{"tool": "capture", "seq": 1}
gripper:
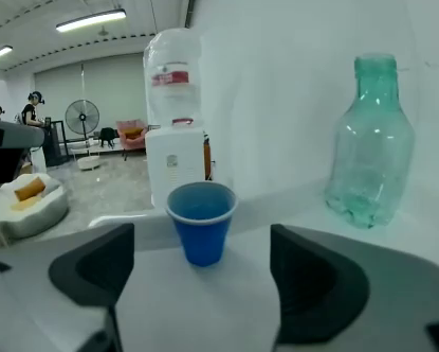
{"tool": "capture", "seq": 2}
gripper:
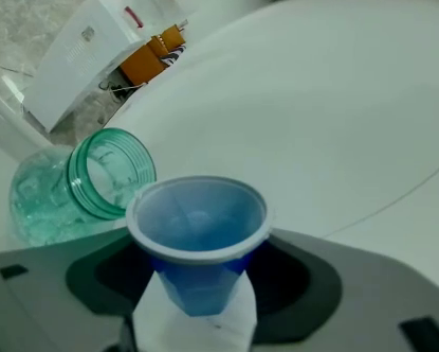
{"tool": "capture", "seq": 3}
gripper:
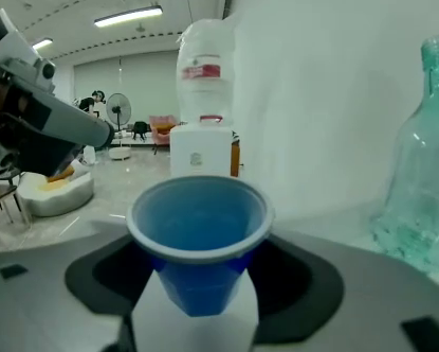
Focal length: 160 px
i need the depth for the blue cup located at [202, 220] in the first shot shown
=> 0.14 m
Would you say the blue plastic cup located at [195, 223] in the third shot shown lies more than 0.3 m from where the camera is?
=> no
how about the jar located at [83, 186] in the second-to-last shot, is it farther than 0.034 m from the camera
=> yes
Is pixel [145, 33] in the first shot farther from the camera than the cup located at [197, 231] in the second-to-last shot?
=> yes
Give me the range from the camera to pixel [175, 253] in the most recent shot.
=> 0.07 m
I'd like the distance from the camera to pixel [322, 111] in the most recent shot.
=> 0.45 m
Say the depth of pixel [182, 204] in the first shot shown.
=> 0.18 m
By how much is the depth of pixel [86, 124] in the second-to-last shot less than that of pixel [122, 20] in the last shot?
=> 0.57 m
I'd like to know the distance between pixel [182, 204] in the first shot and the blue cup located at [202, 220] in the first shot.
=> 0.04 m
